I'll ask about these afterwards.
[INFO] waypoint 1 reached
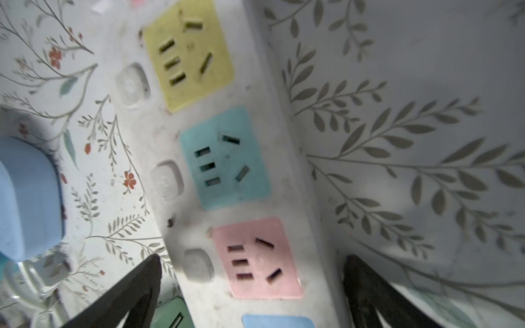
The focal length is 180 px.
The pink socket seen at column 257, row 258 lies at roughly 3 in from the camera.
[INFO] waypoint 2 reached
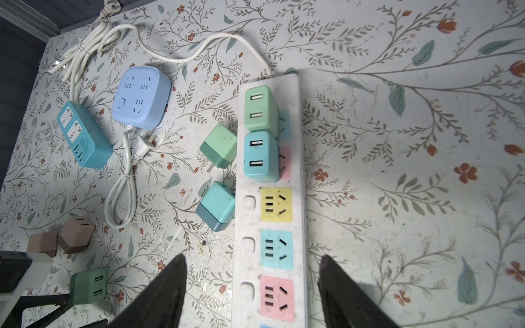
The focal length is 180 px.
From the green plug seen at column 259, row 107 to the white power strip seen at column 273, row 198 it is 4 in.
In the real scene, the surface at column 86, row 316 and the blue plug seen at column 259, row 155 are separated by 15 in, point to point.
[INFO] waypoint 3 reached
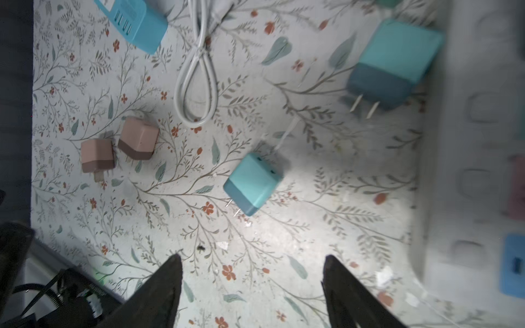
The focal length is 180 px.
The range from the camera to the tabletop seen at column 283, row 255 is 7 in.
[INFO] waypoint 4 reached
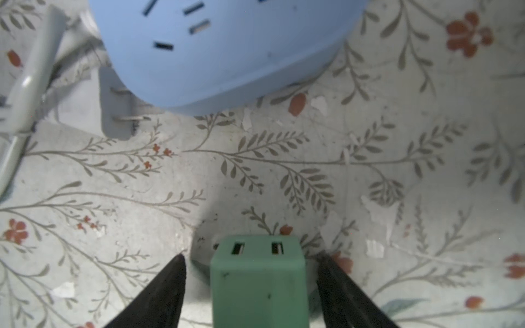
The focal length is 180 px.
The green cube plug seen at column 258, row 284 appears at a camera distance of 3 in.
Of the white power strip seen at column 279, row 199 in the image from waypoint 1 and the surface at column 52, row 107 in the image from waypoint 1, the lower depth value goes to the white power strip seen at column 279, row 199 in the image from waypoint 1.
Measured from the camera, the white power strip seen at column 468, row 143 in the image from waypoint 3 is 4 in away.
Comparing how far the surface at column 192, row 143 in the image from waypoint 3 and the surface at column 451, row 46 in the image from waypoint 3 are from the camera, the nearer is the surface at column 451, row 46 in the image from waypoint 3.
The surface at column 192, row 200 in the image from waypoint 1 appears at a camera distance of 3 in.
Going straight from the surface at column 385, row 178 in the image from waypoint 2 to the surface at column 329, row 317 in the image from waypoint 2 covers 6 in.
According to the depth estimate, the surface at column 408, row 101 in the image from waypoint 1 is 3 in from the camera.
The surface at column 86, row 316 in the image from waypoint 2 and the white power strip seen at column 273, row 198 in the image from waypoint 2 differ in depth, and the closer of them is the white power strip seen at column 273, row 198 in the image from waypoint 2.
